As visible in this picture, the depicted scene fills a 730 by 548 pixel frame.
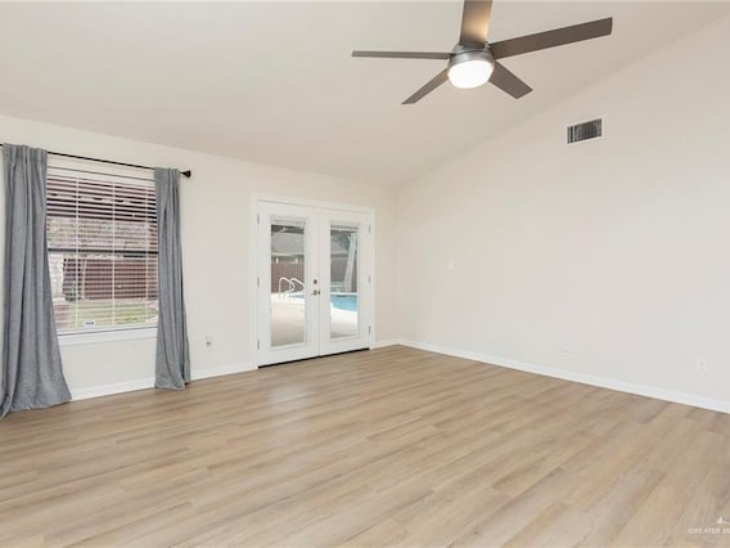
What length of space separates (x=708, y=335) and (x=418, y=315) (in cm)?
348

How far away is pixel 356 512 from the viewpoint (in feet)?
6.87

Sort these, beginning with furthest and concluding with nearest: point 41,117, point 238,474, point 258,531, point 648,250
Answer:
point 648,250, point 41,117, point 238,474, point 258,531

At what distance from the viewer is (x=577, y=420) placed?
3.44m

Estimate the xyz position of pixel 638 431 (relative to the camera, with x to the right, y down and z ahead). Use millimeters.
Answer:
(2119, 1225, 3210)

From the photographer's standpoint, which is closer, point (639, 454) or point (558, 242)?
point (639, 454)

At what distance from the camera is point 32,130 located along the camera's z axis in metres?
3.53

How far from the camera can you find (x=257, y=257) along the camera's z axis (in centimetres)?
502

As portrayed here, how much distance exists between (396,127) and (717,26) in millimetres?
3023

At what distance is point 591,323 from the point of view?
4.51 m

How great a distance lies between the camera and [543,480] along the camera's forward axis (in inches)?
96.2

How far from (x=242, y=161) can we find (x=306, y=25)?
221 cm

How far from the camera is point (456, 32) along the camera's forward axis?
11.0 ft

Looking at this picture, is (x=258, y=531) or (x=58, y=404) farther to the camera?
(x=58, y=404)

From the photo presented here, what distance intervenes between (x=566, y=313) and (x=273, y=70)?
4007mm

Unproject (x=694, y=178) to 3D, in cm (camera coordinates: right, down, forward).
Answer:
(306, -89, 386)

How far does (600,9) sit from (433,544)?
4.04 metres

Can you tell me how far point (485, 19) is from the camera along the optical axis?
2.11m

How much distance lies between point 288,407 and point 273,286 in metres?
1.95

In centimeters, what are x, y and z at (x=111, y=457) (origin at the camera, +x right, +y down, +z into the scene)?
(-171, 123, 264)

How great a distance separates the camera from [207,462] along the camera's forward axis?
8.48 feet

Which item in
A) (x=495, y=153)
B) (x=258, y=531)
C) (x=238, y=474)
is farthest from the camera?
(x=495, y=153)

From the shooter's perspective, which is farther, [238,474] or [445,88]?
[445,88]
